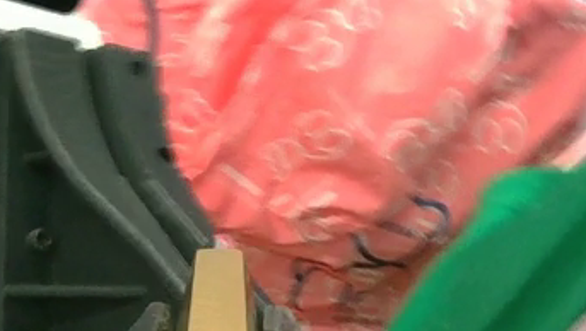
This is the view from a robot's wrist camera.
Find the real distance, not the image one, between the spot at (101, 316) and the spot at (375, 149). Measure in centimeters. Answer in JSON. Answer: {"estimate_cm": 35.4}
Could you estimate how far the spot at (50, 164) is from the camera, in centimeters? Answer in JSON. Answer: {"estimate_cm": 20.2}
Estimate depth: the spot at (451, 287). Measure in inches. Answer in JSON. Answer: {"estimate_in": 13.6}
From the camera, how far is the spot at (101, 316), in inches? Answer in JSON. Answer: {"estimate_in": 7.4}
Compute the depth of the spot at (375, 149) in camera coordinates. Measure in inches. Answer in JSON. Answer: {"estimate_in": 20.6}
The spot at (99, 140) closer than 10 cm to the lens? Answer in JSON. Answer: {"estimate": false}
